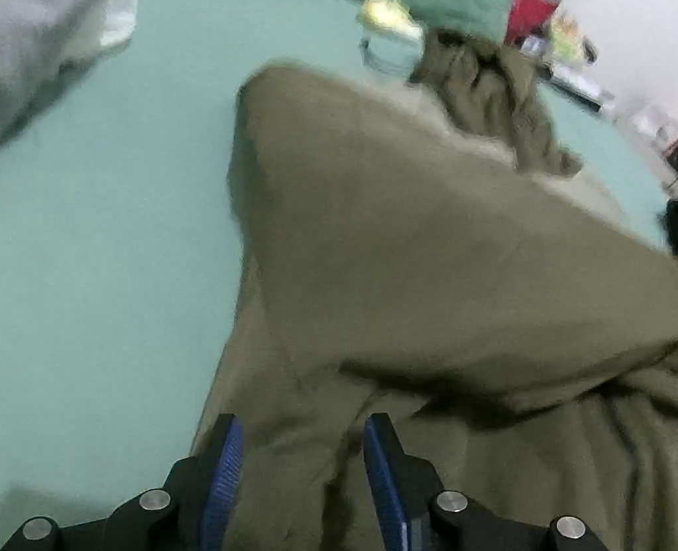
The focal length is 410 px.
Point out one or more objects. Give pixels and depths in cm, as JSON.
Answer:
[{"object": "olive-green hooded garment", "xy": [439, 255], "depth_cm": 15.9}]

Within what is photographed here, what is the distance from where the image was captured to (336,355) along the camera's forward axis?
0.14 meters

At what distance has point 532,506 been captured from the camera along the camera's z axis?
14.0cm

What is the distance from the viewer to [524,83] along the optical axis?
467mm

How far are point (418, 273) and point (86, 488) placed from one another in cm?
14.9

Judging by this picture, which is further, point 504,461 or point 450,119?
point 450,119

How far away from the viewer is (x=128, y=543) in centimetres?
5.4

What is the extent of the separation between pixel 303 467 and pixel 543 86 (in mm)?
1077

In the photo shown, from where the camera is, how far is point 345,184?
17.6cm

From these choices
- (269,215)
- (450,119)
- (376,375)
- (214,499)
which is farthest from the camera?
(450,119)

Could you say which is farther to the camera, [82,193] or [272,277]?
[82,193]

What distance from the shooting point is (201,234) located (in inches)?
7.90

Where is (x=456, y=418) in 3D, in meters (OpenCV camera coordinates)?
(0.052, 0.061, 0.165)

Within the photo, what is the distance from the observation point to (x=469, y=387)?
14.7 cm

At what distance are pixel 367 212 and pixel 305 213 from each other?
1.02 inches

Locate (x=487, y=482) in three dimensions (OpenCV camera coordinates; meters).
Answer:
(0.066, 0.086, 0.149)

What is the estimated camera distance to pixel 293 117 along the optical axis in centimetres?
20.7

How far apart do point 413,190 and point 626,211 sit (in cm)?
54.1
